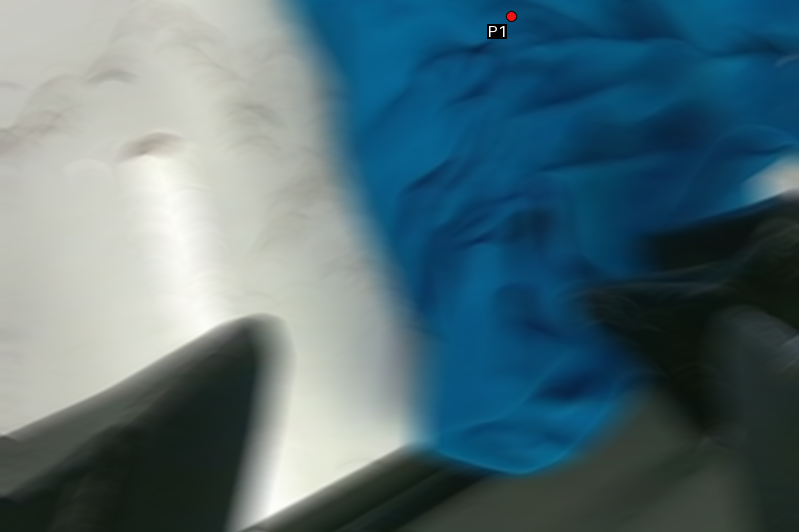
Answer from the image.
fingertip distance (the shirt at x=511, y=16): 9.2 inches
